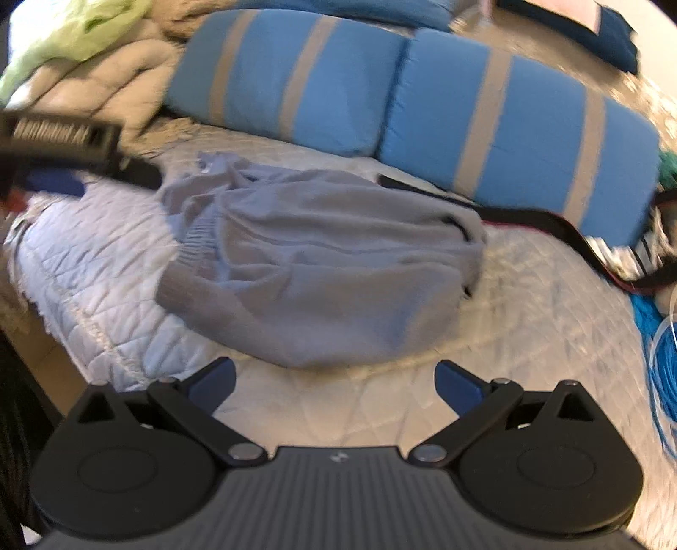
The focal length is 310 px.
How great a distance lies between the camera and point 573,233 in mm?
450

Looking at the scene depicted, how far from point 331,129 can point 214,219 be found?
387 millimetres

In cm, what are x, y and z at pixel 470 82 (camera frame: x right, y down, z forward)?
(25.6, -38.7, 46.8)

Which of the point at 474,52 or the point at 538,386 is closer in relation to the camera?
the point at 538,386

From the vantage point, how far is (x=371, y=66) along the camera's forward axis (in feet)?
1.79

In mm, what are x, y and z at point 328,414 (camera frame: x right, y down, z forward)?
(-6, 103, 236)

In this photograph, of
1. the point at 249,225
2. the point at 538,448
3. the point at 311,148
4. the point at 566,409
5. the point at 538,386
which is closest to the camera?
the point at 538,448

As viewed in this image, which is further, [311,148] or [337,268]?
[311,148]

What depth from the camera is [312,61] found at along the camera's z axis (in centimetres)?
55.6

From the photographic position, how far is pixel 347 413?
0.24m

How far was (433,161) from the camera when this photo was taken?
21.96 inches

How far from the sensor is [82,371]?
0.897ft

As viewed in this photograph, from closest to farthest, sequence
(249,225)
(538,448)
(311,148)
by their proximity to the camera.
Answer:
(538,448), (249,225), (311,148)

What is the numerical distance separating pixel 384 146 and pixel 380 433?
557mm

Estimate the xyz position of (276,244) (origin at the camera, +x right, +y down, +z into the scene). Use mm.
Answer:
(-64, -44, 330)

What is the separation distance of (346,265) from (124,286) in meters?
0.25

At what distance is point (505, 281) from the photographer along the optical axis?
391mm

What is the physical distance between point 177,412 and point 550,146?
64.4 centimetres

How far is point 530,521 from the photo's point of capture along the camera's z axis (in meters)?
0.03

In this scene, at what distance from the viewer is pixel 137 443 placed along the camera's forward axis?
5.2 centimetres

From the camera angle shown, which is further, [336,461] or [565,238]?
[565,238]

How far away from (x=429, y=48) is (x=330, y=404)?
0.65 m

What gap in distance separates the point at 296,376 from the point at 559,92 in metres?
0.66
